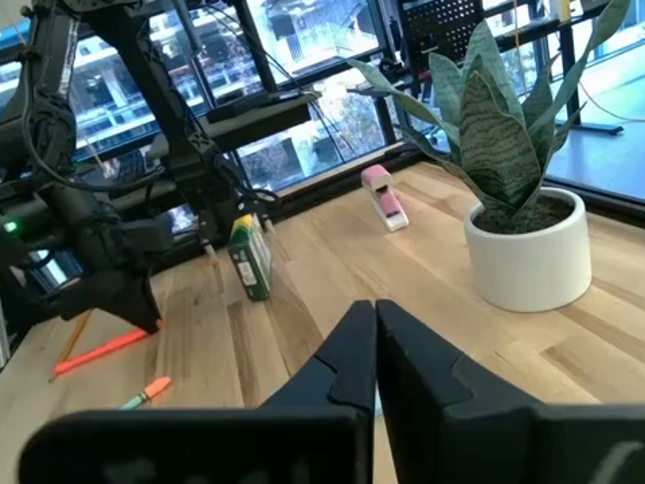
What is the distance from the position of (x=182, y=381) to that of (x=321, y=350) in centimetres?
40.3

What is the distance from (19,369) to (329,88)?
11.320ft

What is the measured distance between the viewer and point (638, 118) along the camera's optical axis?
8.829ft

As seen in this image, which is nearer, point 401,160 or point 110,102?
point 401,160

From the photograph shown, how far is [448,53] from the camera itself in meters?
2.256

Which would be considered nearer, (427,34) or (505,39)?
(427,34)

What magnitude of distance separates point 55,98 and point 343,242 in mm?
368

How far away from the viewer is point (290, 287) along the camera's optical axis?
536 millimetres

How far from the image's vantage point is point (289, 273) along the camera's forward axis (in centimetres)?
57.1

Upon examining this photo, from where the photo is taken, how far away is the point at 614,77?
11.348 ft

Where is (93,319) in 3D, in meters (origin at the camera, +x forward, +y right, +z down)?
(0.649, -0.336, 0.113)

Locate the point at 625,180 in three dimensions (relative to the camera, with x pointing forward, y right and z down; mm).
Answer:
(2135, 1527, -309)

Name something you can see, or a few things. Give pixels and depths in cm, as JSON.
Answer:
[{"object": "white pot", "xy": [528, 249], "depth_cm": 33.1}]

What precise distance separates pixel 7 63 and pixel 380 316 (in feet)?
13.726

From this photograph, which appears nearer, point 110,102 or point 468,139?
point 468,139

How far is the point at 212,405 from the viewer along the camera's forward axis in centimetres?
38.9

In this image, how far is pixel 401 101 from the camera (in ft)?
1.135

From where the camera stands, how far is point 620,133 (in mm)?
2628
